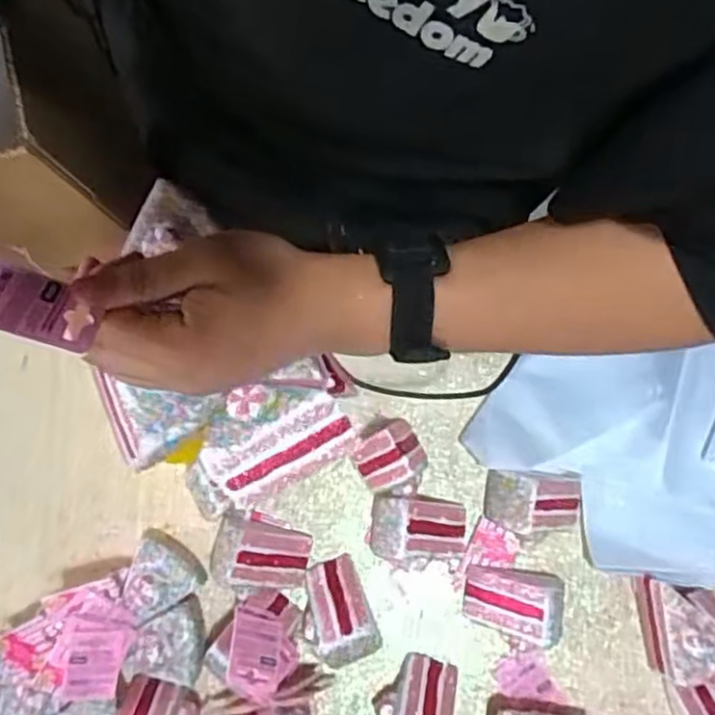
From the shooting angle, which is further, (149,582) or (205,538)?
(205,538)

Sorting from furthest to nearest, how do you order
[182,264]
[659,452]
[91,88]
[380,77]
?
[659,452] > [91,88] > [182,264] > [380,77]

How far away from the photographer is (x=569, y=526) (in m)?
0.717

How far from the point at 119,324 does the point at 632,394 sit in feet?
1.774

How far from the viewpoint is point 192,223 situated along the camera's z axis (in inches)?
18.28

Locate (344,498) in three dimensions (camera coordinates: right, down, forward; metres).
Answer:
(-0.013, 0.142, 0.732)

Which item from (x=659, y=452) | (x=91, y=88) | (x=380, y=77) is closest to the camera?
(x=380, y=77)

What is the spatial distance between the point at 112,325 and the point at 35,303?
0.111 feet

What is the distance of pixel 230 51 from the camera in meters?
0.307

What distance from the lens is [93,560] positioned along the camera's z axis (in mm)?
715

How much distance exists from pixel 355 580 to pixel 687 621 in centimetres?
29.6

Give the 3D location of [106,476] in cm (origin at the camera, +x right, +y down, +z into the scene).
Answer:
(-25.8, 12.1, 73.4)

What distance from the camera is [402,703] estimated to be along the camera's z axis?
2.152 ft

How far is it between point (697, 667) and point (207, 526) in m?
0.467

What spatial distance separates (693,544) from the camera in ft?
2.273

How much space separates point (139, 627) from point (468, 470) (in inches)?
13.46

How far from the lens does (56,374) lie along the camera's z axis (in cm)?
74.5

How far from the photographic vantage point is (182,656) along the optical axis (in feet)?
2.125

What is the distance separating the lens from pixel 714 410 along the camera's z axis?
719 millimetres

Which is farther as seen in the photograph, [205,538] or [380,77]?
[205,538]

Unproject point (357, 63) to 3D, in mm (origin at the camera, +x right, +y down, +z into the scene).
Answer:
(0, -107, 251)

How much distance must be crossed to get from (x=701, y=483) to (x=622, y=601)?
140mm

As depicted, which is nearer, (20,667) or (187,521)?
(20,667)
